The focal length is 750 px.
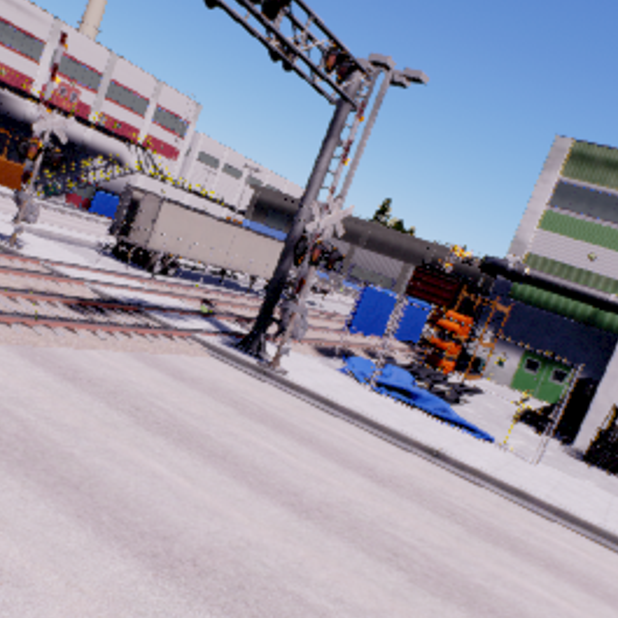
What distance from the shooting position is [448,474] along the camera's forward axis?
17.9 m

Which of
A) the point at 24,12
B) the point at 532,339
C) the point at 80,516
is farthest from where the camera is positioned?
the point at 24,12

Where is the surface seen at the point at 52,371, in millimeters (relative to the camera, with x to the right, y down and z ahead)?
(-4794, 1171, 13250)

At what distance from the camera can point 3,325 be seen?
14687 millimetres

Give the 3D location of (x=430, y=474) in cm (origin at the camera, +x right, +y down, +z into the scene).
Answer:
(254, 368, 1716)

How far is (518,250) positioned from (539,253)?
1166 millimetres

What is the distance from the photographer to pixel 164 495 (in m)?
9.78

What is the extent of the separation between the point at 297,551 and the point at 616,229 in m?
40.7

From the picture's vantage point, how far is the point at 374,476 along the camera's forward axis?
15.0 m

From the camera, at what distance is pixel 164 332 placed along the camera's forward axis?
2027cm

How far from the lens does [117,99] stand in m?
72.8

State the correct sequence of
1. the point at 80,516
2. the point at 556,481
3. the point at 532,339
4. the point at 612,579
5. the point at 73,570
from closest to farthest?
the point at 73,570, the point at 80,516, the point at 612,579, the point at 556,481, the point at 532,339

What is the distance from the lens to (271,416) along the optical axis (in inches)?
656

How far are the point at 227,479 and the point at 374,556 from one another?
2412 millimetres

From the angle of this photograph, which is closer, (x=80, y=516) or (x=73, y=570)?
(x=73, y=570)

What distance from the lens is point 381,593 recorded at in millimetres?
9622

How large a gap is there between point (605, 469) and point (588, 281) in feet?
67.0

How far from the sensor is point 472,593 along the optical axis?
10.9 m

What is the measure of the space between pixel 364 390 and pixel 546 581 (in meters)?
11.2

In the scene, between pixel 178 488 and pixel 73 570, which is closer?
pixel 73 570

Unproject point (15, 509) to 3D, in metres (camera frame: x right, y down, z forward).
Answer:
(-3.21, 2.18, 7.70)

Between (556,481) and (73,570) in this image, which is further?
(556,481)

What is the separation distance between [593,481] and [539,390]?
22744 mm
